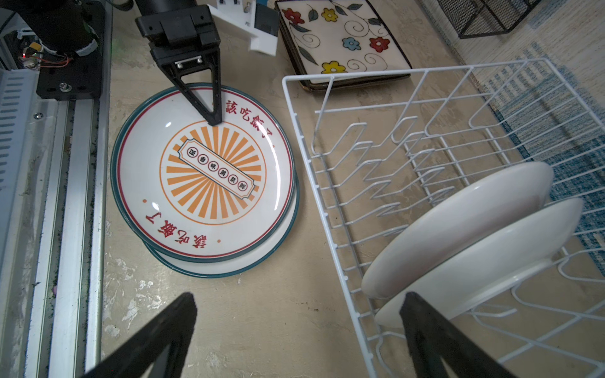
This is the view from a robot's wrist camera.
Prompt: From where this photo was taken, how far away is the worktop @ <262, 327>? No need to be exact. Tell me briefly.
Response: 245 millimeters or so.

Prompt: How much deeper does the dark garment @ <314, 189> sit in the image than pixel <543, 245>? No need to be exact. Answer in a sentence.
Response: I can't spot any dark garment.

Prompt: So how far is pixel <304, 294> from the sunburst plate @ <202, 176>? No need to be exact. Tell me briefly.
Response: approx 188 millimeters

